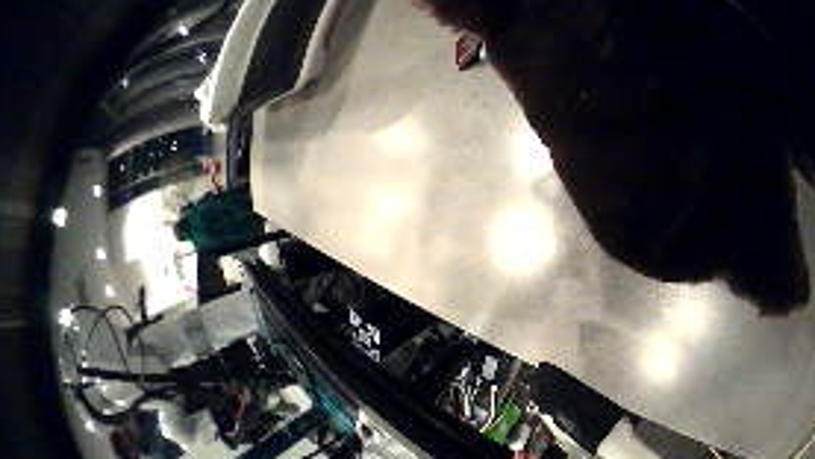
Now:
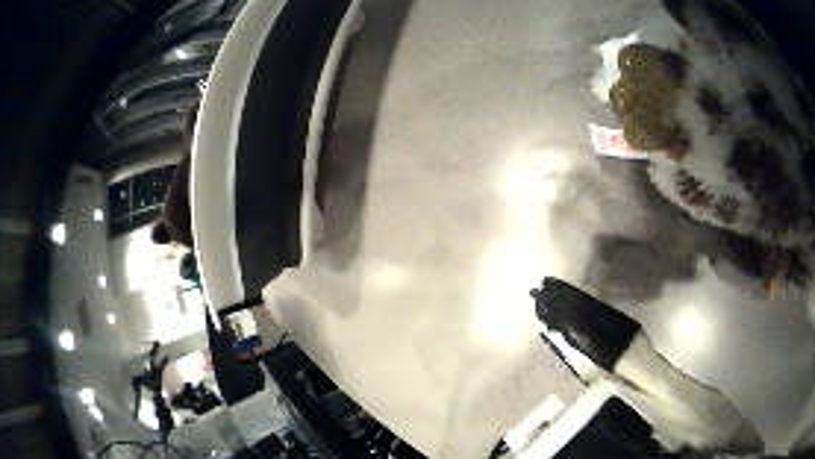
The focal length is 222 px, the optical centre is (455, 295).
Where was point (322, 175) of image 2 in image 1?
[329, 32]
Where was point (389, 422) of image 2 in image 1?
[354, 255]
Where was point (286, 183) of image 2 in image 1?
[304, 22]
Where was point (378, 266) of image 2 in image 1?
[366, 59]
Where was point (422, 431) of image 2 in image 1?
[387, 239]
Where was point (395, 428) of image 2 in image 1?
[360, 260]
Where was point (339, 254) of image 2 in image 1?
[332, 76]
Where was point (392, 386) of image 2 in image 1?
[360, 186]
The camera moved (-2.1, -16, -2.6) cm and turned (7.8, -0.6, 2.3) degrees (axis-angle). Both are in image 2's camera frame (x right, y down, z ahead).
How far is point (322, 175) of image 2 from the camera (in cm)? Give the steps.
Match in image 1: (329, 32)
Lens distortion: too large to triangulate
Estimated depth ≈ 19.2 cm
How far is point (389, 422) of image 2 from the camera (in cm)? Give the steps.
Match in image 1: (354, 255)
Lens distortion: too large to triangulate
Estimated depth ≈ 23.9 cm
